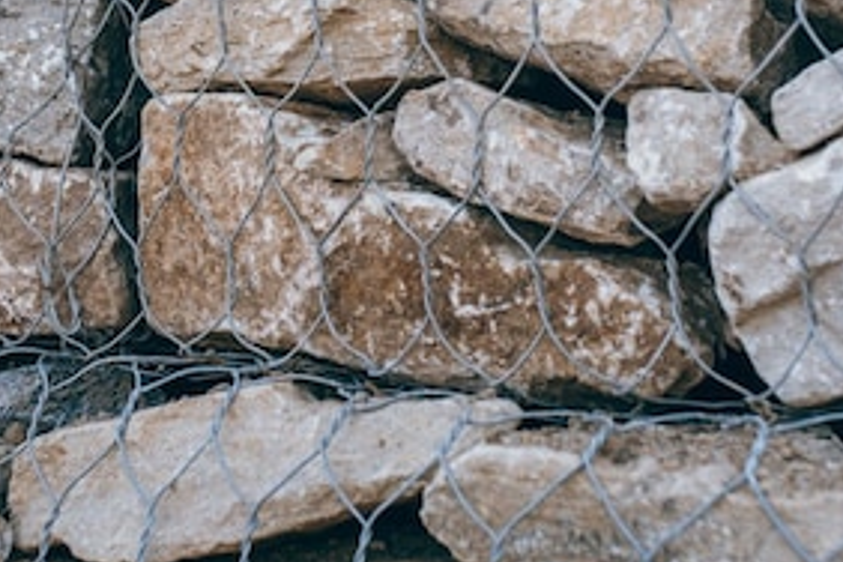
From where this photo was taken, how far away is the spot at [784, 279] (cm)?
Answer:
Around 146.4 cm
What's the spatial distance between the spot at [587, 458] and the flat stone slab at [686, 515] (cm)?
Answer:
Around 8.6 cm
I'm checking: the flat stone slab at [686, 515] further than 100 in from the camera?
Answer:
No
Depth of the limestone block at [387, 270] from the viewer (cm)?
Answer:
Around 164.1 cm
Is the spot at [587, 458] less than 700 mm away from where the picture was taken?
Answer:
No
